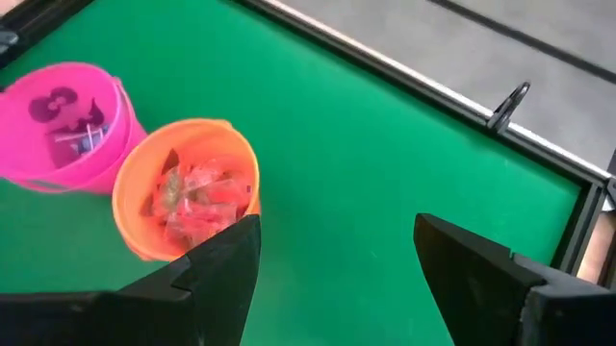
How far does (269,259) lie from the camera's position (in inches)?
15.68

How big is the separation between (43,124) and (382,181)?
0.451 m

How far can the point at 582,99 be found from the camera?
1.526 m

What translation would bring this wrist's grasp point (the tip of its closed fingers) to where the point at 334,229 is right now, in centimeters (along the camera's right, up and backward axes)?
(1.9, -5.5, -30.3)

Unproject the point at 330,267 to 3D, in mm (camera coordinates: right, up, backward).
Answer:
(23, -119, -394)

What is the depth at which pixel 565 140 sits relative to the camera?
56.82 inches

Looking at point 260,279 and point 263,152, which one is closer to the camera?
point 260,279

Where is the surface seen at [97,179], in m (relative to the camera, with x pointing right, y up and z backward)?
(-0.243, -0.006, -0.350)

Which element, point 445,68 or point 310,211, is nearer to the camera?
point 310,211

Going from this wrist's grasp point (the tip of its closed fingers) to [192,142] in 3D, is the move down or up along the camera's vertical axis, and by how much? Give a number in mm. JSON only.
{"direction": "up", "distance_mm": 55}

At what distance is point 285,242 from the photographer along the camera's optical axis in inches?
16.00

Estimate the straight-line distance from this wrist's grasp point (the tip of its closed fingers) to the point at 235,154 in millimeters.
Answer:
270

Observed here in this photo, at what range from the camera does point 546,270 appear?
0.065 m

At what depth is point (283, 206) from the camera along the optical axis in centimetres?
42.4

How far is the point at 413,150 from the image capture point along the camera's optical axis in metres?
0.453

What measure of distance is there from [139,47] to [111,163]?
277mm

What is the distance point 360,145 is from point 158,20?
426 millimetres

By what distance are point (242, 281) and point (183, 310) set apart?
0.031 metres

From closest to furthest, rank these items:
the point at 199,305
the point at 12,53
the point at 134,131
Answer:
the point at 199,305
the point at 134,131
the point at 12,53

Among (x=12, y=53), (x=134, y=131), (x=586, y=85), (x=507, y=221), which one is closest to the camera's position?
(x=134, y=131)

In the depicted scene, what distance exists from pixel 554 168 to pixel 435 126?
173mm

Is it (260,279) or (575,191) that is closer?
(260,279)

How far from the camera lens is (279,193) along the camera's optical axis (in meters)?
0.431

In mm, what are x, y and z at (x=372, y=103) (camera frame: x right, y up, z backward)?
(94, 109, -483)

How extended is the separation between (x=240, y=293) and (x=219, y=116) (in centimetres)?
42.9

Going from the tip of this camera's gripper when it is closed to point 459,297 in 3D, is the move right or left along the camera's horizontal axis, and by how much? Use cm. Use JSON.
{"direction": "right", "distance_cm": 2.8}

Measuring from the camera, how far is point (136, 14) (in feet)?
1.825
